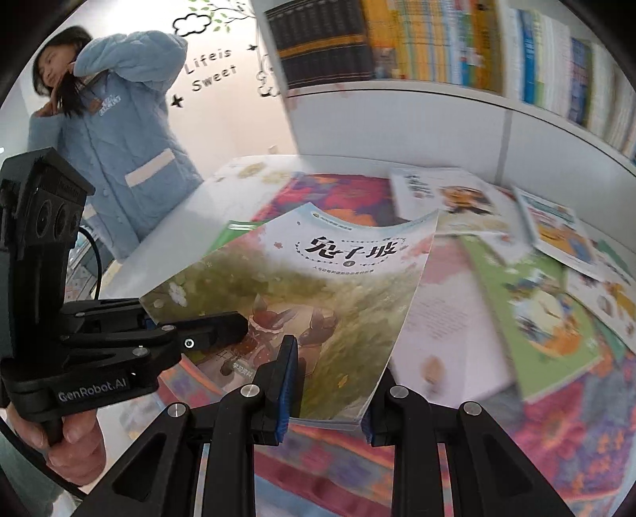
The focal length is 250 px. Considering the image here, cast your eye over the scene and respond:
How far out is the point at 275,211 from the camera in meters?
0.40

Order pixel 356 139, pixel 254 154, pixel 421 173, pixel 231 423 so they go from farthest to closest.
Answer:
pixel 254 154 → pixel 356 139 → pixel 421 173 → pixel 231 423

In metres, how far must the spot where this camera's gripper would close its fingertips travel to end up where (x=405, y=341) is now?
0.12

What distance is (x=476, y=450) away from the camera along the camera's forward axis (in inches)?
1.67

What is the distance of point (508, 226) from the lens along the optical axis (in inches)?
10.30

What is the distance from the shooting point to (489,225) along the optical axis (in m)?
0.27

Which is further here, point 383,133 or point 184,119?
point 184,119

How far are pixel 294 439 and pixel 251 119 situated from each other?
1943 millimetres

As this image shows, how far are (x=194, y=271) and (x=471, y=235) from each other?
1.006 feet

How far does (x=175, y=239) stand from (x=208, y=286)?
1.299 ft

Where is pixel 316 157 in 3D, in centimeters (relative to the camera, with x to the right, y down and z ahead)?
(-0.9, -29.1, 53.2)

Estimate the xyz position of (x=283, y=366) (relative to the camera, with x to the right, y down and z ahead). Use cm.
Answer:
(-1.3, 3.1, 8.5)

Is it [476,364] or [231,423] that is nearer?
[231,423]

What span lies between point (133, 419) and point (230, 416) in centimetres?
29.8

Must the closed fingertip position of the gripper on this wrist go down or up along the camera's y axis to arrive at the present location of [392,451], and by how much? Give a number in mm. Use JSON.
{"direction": "down", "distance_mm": 106}

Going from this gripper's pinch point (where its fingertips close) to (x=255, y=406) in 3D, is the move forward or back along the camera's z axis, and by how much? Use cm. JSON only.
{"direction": "back", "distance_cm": 6.3}

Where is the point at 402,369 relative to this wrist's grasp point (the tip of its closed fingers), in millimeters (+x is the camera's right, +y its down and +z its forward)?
(73, 44, 75)

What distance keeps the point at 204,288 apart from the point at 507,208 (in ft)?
1.31

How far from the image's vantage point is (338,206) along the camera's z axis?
0.37m

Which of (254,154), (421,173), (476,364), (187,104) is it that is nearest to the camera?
(476,364)

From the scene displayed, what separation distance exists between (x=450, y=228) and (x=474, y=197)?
10.1cm

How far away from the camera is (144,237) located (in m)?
0.53

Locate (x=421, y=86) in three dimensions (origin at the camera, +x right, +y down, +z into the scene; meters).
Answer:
(0.182, -0.350, 0.310)

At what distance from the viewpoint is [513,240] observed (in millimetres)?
248

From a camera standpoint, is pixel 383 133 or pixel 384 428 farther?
pixel 383 133

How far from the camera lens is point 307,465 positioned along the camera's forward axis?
0.17 m

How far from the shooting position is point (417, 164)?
44.7 cm
